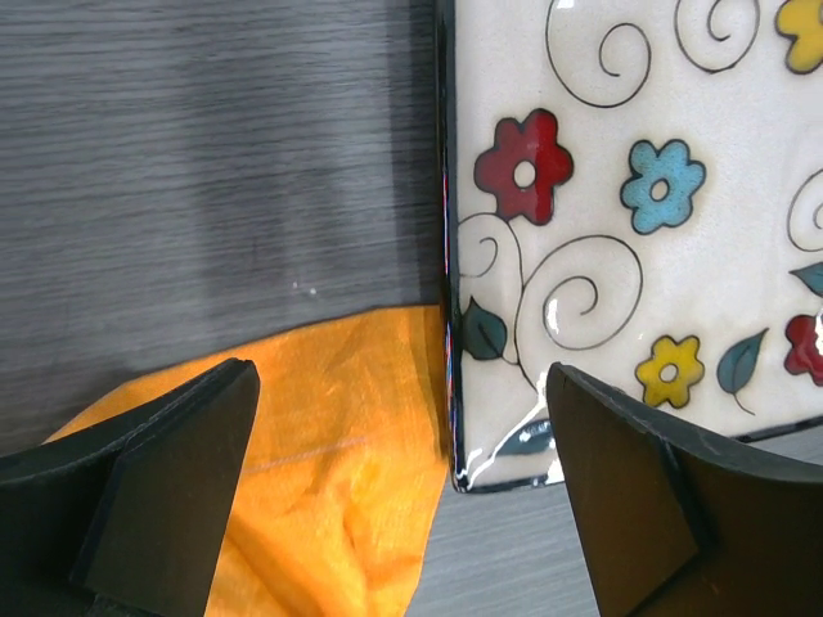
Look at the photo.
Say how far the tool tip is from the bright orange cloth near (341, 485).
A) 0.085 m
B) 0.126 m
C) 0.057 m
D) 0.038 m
C)
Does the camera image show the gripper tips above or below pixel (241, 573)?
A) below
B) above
B)
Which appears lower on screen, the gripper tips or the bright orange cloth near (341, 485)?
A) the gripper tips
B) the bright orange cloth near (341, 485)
B)
